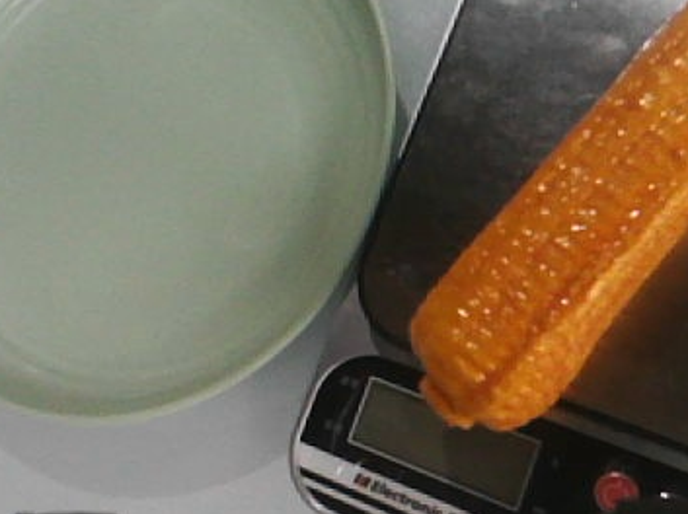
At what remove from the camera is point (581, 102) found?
280mm

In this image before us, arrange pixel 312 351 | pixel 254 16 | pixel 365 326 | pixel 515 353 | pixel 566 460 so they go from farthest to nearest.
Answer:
pixel 254 16 → pixel 312 351 → pixel 365 326 → pixel 566 460 → pixel 515 353

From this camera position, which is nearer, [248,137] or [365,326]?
[365,326]

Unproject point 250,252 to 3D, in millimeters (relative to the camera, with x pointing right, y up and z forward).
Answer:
(-32, 2, 329)

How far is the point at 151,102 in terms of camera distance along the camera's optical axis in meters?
0.354

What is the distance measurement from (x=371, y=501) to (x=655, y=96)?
0.457ft

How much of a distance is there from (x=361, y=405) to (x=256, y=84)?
0.124 meters

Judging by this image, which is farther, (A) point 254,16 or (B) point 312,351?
(A) point 254,16

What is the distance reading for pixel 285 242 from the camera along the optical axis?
1.068 ft

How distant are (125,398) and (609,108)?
0.589 ft

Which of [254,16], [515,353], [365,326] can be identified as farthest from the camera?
[254,16]

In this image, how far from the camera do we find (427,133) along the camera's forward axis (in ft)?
0.950

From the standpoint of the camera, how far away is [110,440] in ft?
1.100

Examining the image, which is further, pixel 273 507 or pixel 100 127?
pixel 100 127

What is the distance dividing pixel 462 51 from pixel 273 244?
0.294 feet

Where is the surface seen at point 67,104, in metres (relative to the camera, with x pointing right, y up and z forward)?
(-0.103, 0.057, 0.363)

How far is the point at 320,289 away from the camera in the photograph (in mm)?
301

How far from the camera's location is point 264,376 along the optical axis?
32.5 cm

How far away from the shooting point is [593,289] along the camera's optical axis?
23.0cm

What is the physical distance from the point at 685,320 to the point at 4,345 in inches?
8.90

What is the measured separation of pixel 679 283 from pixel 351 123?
0.397 ft

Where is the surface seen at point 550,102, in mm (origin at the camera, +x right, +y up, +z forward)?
(60, 45, 282)

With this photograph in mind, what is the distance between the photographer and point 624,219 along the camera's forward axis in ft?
0.758
